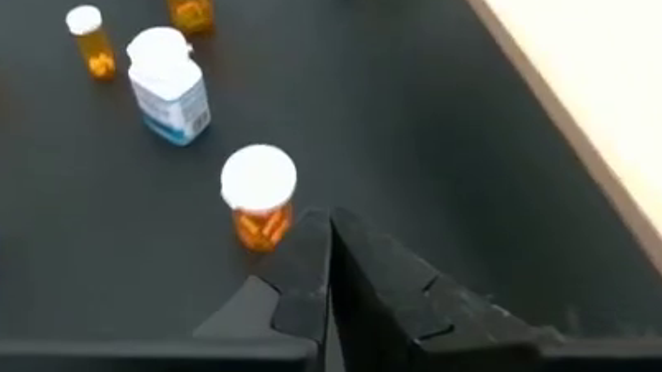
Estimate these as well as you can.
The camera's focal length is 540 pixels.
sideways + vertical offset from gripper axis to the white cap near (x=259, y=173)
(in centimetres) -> left: 2.0 centimetres, down: 7.9 centimetres
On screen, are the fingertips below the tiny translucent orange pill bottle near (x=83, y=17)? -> yes
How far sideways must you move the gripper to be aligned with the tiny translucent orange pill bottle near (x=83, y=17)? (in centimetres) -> left: 16.4 centimetres
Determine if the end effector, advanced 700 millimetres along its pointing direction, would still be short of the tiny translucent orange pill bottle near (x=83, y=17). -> no
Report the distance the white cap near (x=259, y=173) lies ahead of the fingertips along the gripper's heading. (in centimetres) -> 19.7 centimetres
